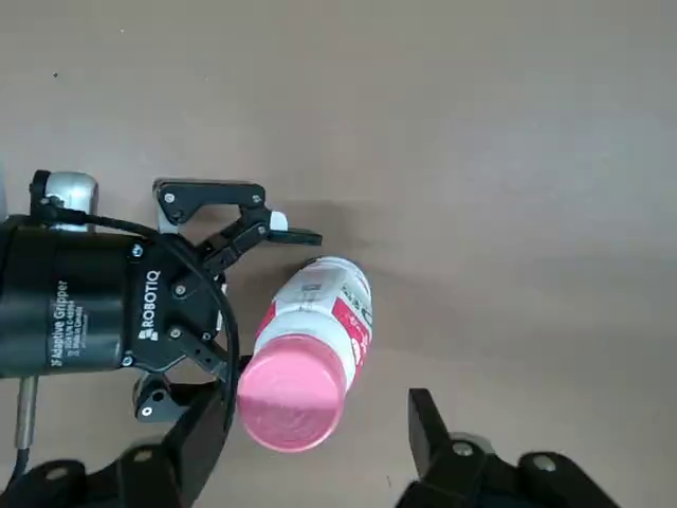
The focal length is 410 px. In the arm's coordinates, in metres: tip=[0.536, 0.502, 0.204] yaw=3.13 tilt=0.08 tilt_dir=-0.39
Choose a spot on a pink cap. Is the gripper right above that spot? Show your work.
Pink cap: pixel (290, 397)
Going straight down, the gripper lands at: (317, 399)
Offset right in the picture ≈ -0.009 m
Offset up in the picture ≈ 0.005 m
Picture right, in the arm's axes = (cos(yaw), sin(yaw)) = (cos(3.13), sin(3.13)) = (-1.000, 0.012)
Picture up, in the arm's axes = (-sin(yaw), cos(yaw)) = (-0.012, -1.000)
Move = offset right × picture right + offset up × picture up = -0.009 × (-1.000, 0.012) + 0.005 × (-0.012, -1.000) = (0.009, -0.005) m
New position = tip + move = (0.536, 0.502) + (0.009, -0.005) = (0.545, 0.497) m
Distance to move = √(0.009² + (-0.005)²) = 0.010 m
Lined up (within 0.02 m)? 0.010 < 0.02, so yes
